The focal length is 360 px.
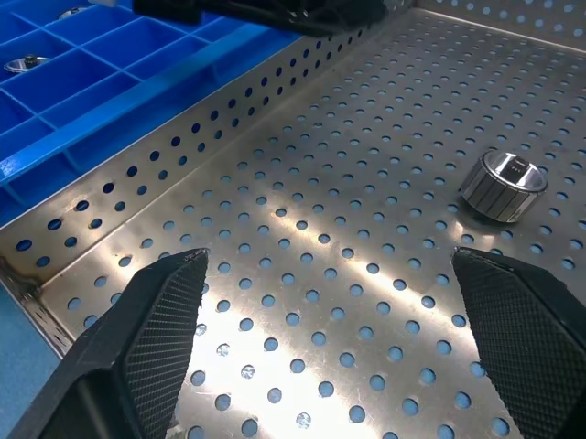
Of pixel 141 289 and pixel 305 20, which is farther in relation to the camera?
pixel 305 20

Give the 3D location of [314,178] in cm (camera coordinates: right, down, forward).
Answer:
(1.7, -2.6, 23.6)

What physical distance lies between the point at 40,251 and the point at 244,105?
0.492ft

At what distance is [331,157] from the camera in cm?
24.7

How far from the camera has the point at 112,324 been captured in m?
0.063

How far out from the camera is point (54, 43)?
0.278 m

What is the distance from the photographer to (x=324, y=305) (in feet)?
0.599

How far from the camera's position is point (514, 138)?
0.255 meters

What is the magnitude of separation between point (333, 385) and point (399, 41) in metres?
0.314

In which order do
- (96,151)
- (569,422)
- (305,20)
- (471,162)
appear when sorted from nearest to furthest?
(569,422), (305,20), (96,151), (471,162)

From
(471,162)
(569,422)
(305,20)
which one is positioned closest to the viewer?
(569,422)

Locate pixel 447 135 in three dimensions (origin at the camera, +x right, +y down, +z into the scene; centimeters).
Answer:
(11.4, -5.9, 25.9)

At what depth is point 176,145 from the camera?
0.219 meters

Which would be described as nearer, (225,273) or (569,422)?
(569,422)

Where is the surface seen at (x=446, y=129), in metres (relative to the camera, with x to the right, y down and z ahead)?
(0.115, -0.065, 0.263)

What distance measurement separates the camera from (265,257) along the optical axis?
0.658 ft

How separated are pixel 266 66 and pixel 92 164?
0.131m

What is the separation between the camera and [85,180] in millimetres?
183

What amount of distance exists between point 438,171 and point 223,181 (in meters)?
0.141

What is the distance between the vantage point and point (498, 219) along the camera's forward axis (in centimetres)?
20.4

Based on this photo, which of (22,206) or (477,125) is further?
(477,125)

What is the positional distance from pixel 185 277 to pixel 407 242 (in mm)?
151

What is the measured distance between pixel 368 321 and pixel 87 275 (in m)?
0.150
